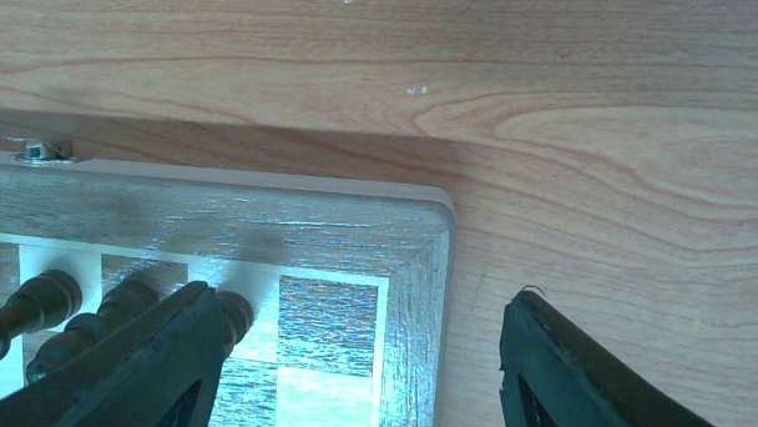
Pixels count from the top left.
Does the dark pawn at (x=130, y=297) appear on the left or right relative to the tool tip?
Left
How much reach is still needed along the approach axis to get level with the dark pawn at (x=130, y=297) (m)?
~0.043 m
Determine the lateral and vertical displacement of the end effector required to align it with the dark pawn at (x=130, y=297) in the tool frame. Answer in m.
0.074 m left, 0.038 m down
